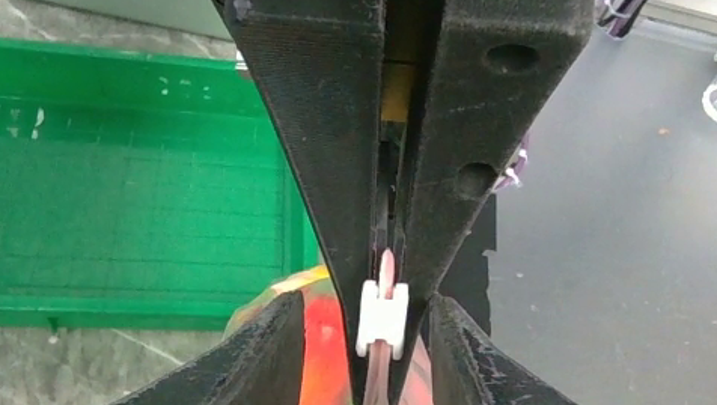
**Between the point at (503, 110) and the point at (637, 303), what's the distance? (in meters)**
approx 0.559 m

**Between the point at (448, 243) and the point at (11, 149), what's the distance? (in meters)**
approx 0.540 m

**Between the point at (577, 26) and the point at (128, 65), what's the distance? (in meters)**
approx 0.546 m

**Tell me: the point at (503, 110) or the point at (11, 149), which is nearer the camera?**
Looks like the point at (503, 110).

